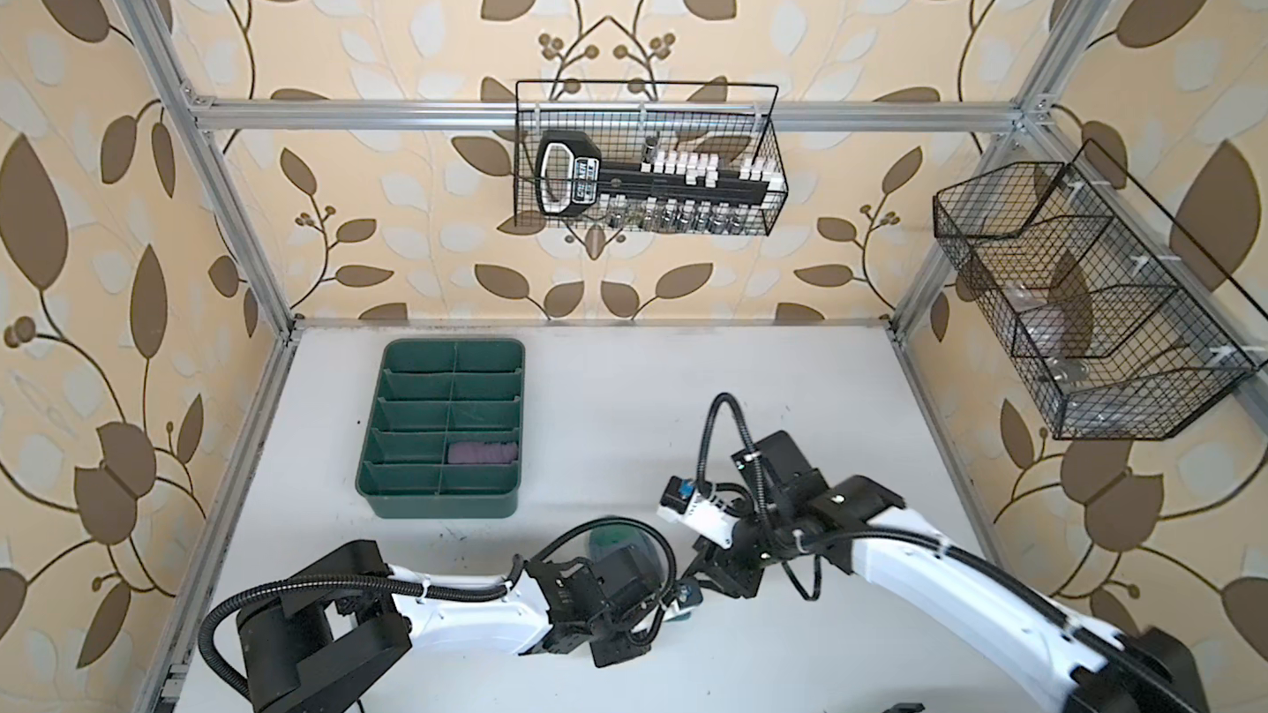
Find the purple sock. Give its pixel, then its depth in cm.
(463, 452), 98.2 cm
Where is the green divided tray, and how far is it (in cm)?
(446, 391), 104.8 cm
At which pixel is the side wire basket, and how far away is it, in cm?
(1121, 327), 73.7 cm
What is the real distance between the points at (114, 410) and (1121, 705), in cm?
100.2
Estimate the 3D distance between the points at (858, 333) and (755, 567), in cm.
67.8
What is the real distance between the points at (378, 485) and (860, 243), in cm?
90.5
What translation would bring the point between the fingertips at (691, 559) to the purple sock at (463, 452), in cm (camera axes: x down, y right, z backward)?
-12.1, -31.0, -16.1
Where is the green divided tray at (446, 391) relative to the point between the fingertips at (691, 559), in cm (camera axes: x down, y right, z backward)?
-21.3, -34.8, -22.6
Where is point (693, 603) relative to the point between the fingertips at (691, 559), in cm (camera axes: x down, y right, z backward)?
2.9, -1.5, 7.8
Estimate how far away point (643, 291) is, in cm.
121.0
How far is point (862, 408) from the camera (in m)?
1.110
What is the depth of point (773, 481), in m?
0.658
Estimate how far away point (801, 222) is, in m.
1.083
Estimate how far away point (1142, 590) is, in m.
0.766
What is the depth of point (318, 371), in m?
1.172
